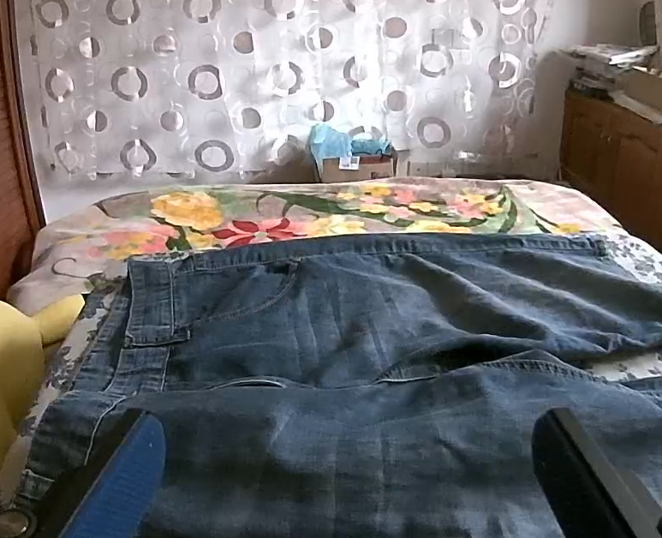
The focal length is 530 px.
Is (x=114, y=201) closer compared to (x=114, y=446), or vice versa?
(x=114, y=446)

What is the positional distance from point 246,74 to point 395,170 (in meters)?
0.719

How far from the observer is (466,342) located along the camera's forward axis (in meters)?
0.383

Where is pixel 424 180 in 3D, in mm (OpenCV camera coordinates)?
(294, -281, 1654)

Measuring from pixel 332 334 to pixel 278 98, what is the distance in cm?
184.8

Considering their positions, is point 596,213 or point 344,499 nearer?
point 344,499

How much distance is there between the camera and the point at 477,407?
317mm

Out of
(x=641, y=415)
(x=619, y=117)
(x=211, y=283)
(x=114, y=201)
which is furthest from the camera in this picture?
(x=619, y=117)

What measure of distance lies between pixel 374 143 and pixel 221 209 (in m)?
0.973

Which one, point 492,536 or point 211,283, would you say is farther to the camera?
point 211,283

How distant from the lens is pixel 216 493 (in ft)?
0.842

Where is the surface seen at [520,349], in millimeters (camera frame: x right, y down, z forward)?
(142, 60, 379)

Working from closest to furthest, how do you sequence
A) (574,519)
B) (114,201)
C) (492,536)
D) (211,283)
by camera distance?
1. (574,519)
2. (492,536)
3. (211,283)
4. (114,201)

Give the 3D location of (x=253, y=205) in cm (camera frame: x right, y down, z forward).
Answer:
(-20.8, -17.0, 140.7)

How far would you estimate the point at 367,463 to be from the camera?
27.9 cm

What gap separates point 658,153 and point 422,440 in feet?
6.006

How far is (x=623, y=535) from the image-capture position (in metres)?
0.066

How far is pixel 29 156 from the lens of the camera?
1208mm

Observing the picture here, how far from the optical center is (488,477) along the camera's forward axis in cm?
26.5

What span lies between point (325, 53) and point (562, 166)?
3.856 ft

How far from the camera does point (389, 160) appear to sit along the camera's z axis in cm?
208.9

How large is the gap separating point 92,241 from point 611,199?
1866 mm

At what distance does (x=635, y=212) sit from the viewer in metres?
1.789
